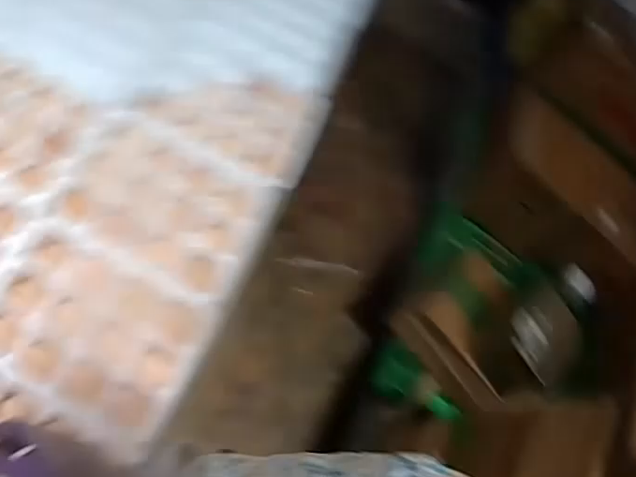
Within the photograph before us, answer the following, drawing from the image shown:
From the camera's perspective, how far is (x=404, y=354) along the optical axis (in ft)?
4.803

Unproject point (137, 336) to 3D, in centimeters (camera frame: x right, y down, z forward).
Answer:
(-20.4, 11.4, 63.1)

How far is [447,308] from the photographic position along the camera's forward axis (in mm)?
1488

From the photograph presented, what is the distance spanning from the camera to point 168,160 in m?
0.729

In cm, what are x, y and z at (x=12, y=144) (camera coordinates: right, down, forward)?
(-38.6, -12.4, 65.7)

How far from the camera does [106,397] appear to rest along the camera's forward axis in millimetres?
592

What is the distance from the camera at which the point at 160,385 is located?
0.620m

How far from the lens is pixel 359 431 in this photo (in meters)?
1.491

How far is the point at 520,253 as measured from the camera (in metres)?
1.591

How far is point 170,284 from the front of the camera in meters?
0.665

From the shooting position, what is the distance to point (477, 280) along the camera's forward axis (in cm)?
152.5

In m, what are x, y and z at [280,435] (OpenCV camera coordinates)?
(-0.081, 0.521, 1.485)
